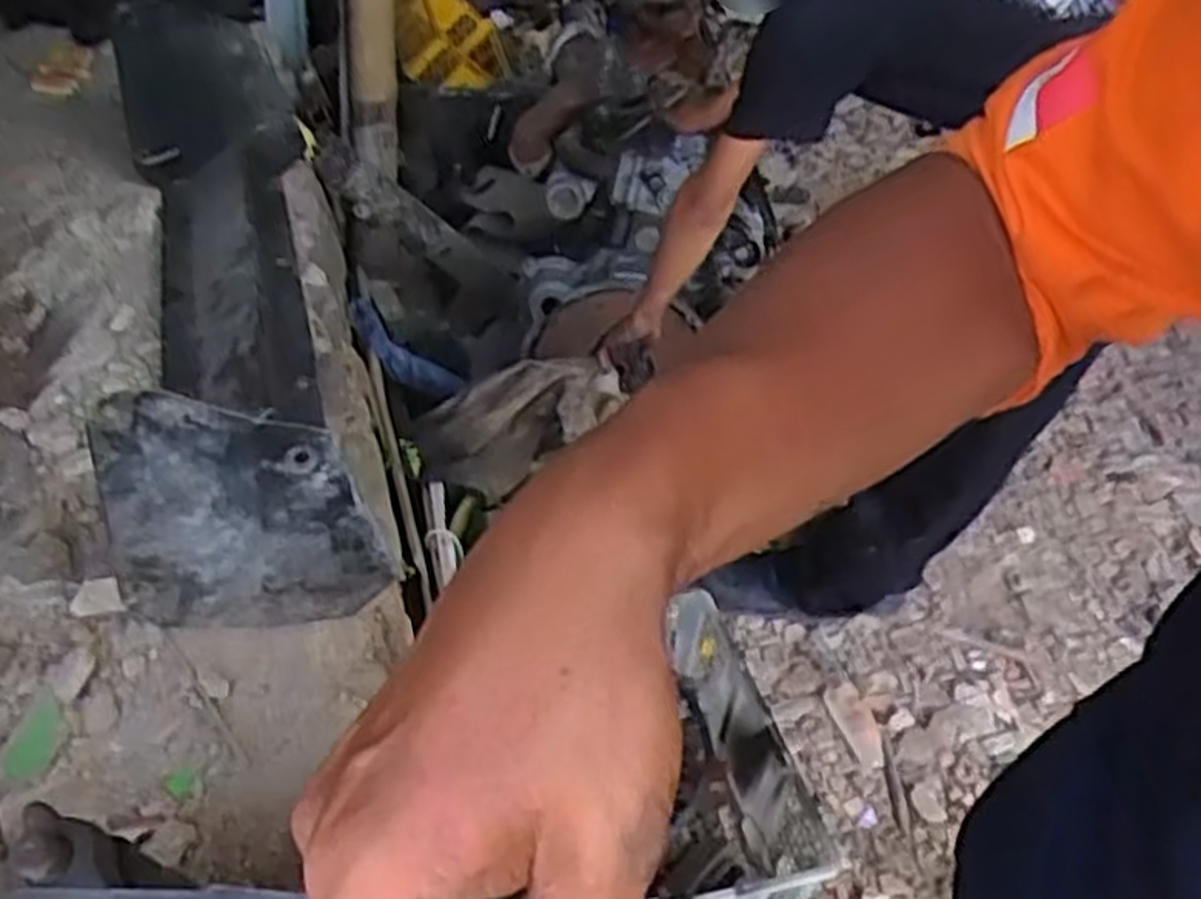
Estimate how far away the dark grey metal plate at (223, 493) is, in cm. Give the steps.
Opposite edges: (104, 518), (374, 518)
Real size ~ 23.2 cm
Size in pixels = 374 - 104 = 270 px
Focal length ~ 1070 px
Distance from the camera = focal length * real size / size in pixels = 1070 * 23.2 / 270 = 91.9 cm
